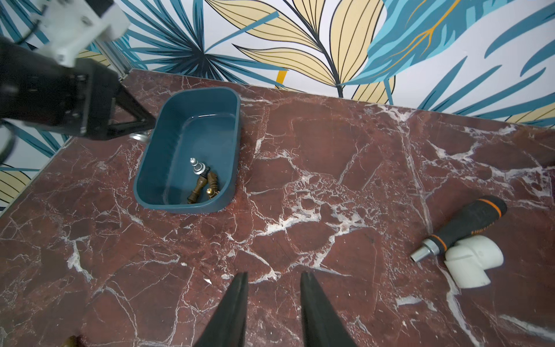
Which side, right or left, should the arm veer to deliberately nudge the white elbow fitting?
[A] left
[B] right

[B]

Seen from the wrist camera, if the gripper carried a box over to the white elbow fitting, which way would the gripper move, left or right?
[A] right
[B] left

[A]

